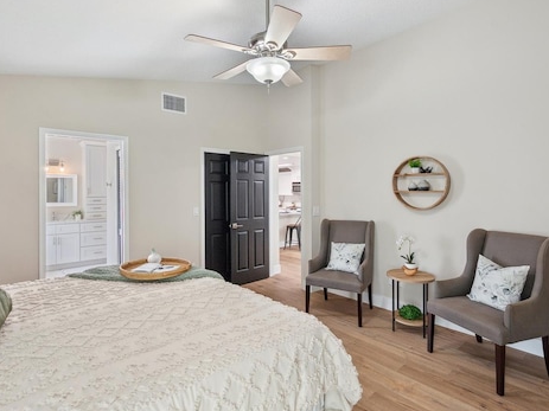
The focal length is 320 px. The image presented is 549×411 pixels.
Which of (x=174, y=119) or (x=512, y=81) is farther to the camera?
(x=174, y=119)

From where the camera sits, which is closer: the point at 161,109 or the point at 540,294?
the point at 540,294

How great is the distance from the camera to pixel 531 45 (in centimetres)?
266

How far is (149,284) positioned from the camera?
235cm

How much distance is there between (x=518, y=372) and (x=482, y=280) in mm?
684

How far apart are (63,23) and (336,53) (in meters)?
2.09

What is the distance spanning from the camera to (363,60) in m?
3.83

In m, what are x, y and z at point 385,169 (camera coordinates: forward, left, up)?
(3.71, -1.30, 0.43)

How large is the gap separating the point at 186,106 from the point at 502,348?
414cm

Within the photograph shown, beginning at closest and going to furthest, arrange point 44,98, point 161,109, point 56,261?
point 44,98 → point 161,109 → point 56,261

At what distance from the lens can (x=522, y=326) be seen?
2237 millimetres

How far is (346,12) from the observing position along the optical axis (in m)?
2.85

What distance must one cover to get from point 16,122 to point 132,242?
1720mm

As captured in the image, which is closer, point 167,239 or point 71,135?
point 71,135

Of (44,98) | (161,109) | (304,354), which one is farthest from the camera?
(161,109)

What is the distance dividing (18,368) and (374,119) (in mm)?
3741

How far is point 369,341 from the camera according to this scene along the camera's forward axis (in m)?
3.00

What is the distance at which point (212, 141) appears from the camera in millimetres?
4530

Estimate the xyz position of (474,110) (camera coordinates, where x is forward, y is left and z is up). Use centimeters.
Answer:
(300, -190, 91)

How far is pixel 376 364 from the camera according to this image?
2612 millimetres

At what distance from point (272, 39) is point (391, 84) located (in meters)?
2.07

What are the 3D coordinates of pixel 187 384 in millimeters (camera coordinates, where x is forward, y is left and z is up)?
(1175, 313, -641)

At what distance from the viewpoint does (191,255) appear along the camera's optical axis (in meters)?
4.38
